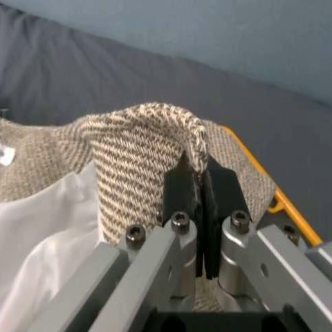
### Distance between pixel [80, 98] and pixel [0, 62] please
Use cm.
~20.5 cm

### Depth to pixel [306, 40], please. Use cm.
Its depth is about 34.1 cm.

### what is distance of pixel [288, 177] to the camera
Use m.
0.309 m from the camera.

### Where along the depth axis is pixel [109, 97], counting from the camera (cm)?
40.6 cm or so.

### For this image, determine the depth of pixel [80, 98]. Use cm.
Roughly 40.7 cm from the viewpoint.

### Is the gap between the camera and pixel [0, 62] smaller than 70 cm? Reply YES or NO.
YES.

